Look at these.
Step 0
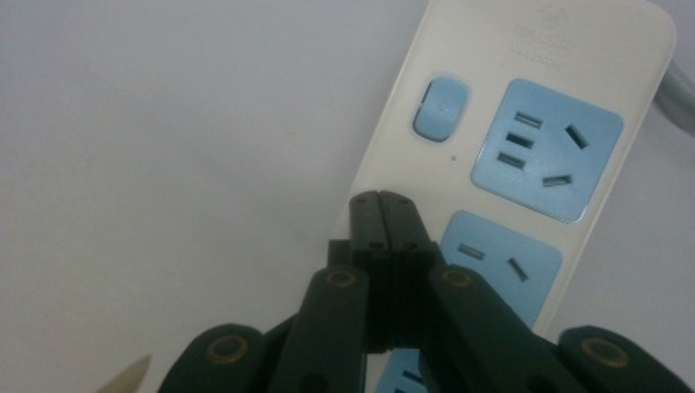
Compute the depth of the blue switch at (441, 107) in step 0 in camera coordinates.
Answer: 10.6 centimeters.
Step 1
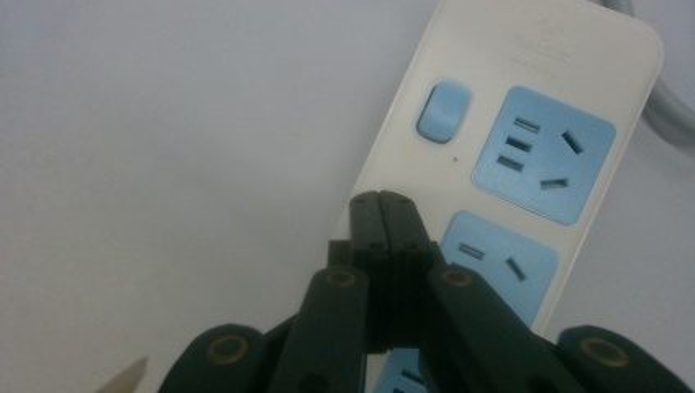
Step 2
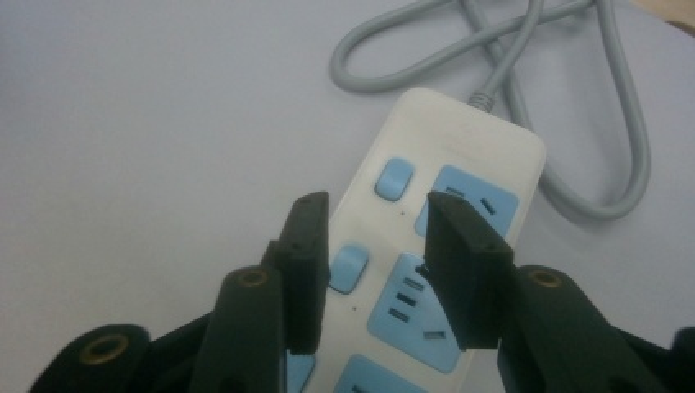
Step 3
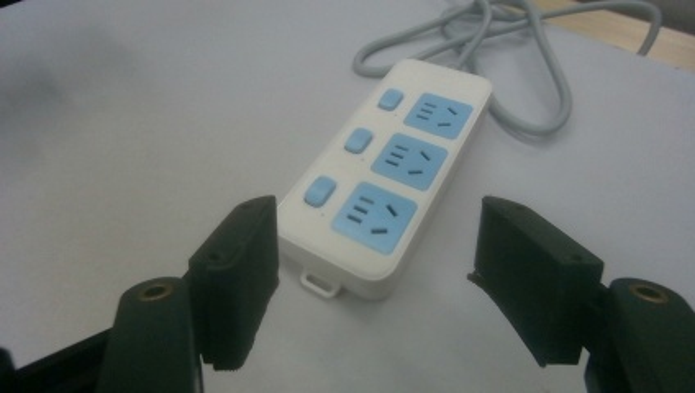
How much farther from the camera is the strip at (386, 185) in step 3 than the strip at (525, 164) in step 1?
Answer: 8.4 centimeters.
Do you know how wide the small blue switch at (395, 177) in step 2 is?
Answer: 1.1 centimeters.
